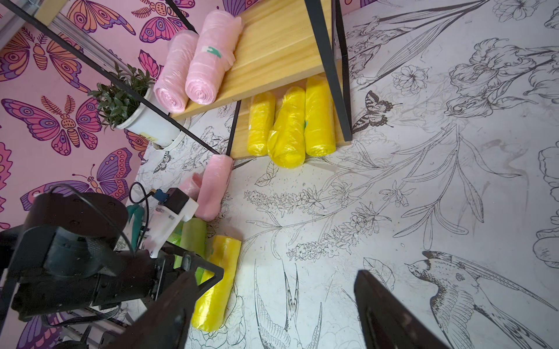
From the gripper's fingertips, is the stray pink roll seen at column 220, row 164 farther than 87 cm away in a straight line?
No.

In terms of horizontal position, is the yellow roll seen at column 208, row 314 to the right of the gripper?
No.

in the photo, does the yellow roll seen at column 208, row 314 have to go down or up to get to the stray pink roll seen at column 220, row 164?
Up.

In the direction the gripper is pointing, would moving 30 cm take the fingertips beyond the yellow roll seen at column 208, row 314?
Yes.

